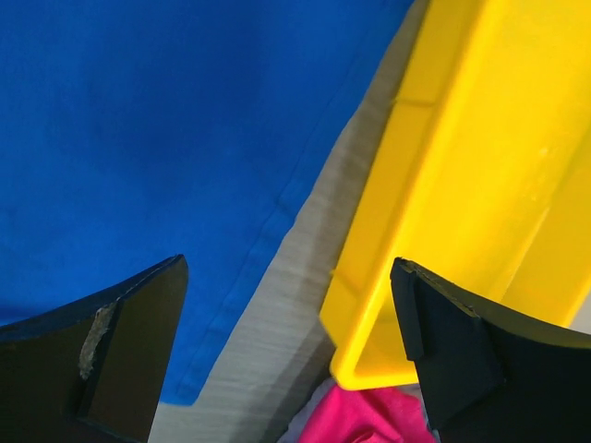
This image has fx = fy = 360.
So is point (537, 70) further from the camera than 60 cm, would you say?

No.

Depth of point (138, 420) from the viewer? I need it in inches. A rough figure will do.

It's 4 in away.

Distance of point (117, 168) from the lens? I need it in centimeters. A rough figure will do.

Maybe 19 cm.

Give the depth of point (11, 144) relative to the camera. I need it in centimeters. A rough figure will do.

Around 17 cm.

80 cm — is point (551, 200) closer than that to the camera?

Yes.

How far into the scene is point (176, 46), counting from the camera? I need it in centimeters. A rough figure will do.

Its depth is about 18 cm.

